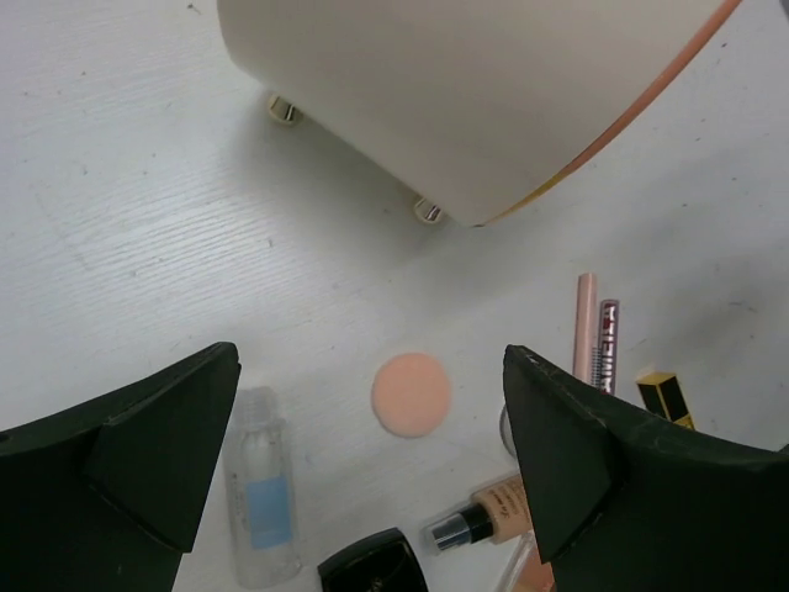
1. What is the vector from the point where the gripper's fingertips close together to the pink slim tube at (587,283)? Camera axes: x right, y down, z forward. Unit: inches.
(6.9, -1.2, 10.0)
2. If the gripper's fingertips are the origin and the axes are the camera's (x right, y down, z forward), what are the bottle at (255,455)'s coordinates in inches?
(-2.8, 3.0, 5.5)
